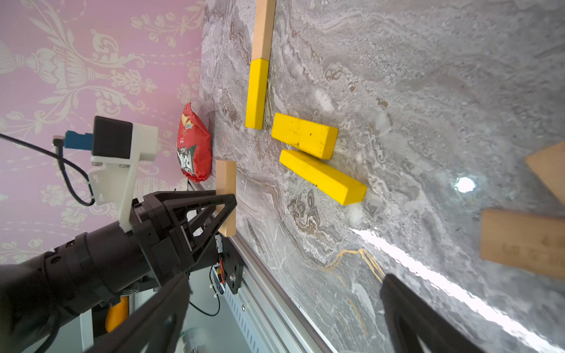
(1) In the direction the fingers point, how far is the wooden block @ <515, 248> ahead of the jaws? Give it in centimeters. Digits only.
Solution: 1.1
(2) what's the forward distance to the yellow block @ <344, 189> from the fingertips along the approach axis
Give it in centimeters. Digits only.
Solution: 7.3
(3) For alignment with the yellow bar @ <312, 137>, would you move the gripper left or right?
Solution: right
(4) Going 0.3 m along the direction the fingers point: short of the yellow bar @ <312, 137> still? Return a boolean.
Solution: False
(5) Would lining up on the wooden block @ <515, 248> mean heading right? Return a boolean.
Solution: True
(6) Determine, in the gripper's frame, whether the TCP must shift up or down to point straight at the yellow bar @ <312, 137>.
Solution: up
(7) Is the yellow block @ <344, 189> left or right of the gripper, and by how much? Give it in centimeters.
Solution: 4.8 right
